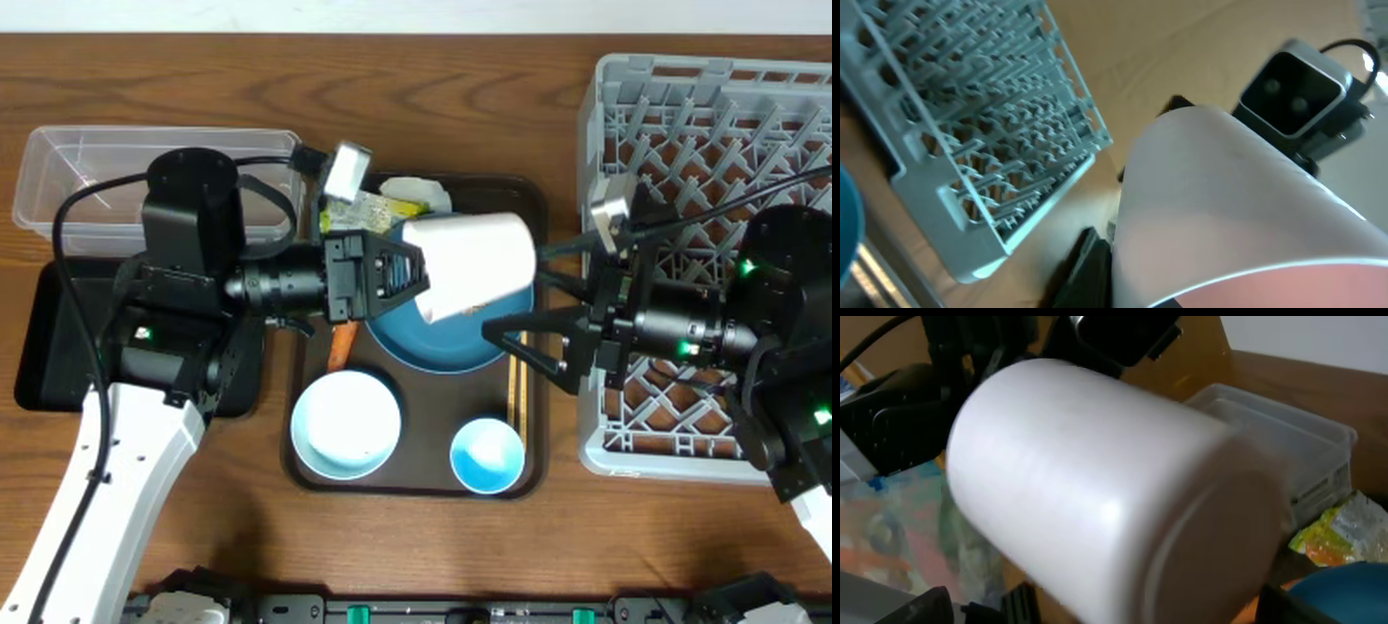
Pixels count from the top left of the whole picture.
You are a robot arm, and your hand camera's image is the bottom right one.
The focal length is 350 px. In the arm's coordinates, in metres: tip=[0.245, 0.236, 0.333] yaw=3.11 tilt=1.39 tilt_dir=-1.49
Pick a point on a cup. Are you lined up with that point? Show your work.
Cup: pixel (1101, 501)
Spot straight below the gripper: (1107, 615)
Error right in the picture ≈ 0.020 m
Error up in the picture ≈ -0.002 m
Picture right, in the arm's axes = (cos(yaw), sin(yaw)) = (cos(3.11), sin(3.11)) = (-1.000, 0.032)
Picture up, in the arm's axes = (-sin(yaw), cos(yaw)) = (-0.032, -1.000)
Move = error right × picture right + error up × picture up = 0.020 × (-1.000, 0.032) + (-0.002) × (-0.032, -1.000) = (-0.020, 0.003) m
Goal = tip + move = (0.245, 0.236) + (-0.020, 0.003) = (0.225, 0.239) m
Length of the move = √((-0.020)² + 0.003²) = 0.02022 m
Lined up (within 0.02 m)? 0.02022 ≥ 0.02, so no
